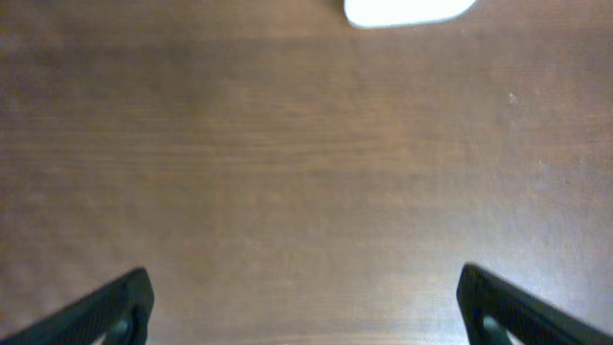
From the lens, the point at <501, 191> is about two hundred thirty-four millimetres away.
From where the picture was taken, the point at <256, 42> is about two hundred forty-one millimetres away.
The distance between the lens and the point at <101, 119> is two hundred forty-nine millimetres.
